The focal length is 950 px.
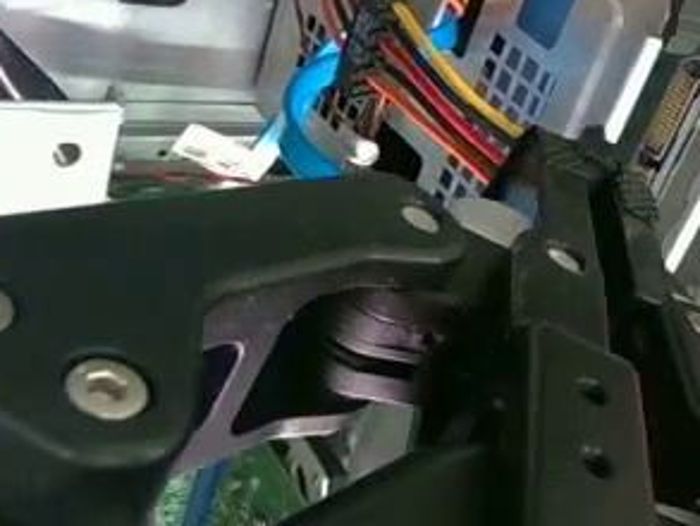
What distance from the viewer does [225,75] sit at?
0.323 metres

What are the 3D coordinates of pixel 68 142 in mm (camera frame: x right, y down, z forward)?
(-33, -15, 121)

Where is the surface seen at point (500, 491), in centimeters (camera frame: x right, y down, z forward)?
(1.3, 1.9, 7.9)

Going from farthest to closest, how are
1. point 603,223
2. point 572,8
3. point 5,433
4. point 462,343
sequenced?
point 572,8 > point 603,223 > point 462,343 > point 5,433

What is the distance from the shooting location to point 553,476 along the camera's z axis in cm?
7.6

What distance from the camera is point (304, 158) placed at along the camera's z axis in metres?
0.178

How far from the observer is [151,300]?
0.272ft

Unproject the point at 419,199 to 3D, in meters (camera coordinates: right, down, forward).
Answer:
(0.009, -0.008, 0.117)

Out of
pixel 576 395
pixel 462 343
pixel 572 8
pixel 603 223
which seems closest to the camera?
pixel 576 395

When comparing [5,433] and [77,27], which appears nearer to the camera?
[5,433]

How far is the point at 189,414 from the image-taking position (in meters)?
0.074

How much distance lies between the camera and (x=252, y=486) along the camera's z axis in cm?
38.8

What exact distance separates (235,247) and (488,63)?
15.4cm

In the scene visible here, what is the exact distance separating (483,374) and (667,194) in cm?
13.6

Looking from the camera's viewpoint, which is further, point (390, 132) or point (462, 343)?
point (390, 132)

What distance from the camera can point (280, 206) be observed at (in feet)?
0.336

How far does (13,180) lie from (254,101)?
21.3 cm

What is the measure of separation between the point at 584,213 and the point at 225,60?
0.209m

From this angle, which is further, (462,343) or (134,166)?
(134,166)

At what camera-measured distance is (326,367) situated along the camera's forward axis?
112 mm

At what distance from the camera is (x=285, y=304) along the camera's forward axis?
0.098 meters

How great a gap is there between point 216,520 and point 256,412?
0.325 meters
